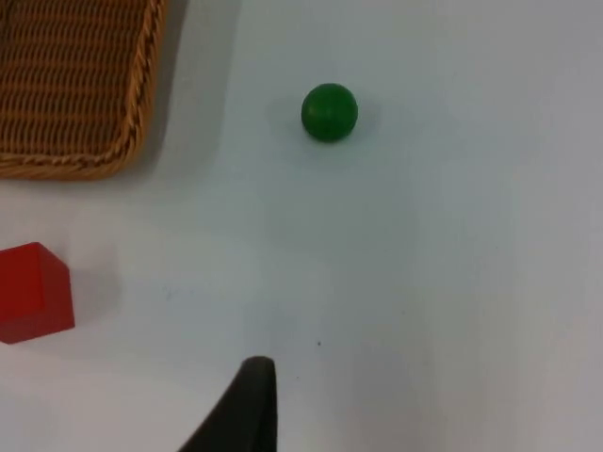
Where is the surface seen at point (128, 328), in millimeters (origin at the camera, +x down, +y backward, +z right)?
(61, -407, -121)

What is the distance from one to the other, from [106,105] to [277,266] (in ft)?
0.635

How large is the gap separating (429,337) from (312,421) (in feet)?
0.323

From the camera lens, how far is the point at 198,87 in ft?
1.608

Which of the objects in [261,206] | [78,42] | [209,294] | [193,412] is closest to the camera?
[193,412]

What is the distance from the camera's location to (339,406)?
1.254 ft

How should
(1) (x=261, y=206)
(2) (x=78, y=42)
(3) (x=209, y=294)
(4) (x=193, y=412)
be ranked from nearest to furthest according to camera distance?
(4) (x=193, y=412) → (3) (x=209, y=294) → (1) (x=261, y=206) → (2) (x=78, y=42)

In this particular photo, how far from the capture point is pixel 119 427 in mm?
381

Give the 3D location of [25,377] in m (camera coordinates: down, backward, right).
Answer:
(0.092, -0.396, -0.187)

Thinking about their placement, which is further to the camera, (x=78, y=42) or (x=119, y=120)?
(x=78, y=42)

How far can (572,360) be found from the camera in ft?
1.281

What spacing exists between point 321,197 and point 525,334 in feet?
0.578

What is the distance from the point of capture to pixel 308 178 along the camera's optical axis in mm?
452

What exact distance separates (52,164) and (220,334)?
0.534ft

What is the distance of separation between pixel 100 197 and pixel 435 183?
0.261 m

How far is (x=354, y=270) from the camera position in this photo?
0.420 metres

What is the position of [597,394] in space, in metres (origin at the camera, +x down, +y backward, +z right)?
(0.100, -0.381, 0.195)

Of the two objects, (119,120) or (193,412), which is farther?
(119,120)

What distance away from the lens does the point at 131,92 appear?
41.6 centimetres

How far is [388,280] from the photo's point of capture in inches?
16.39

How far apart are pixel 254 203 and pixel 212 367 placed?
0.129 m

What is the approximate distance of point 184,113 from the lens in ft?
1.573

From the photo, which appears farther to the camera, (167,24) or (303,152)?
(167,24)
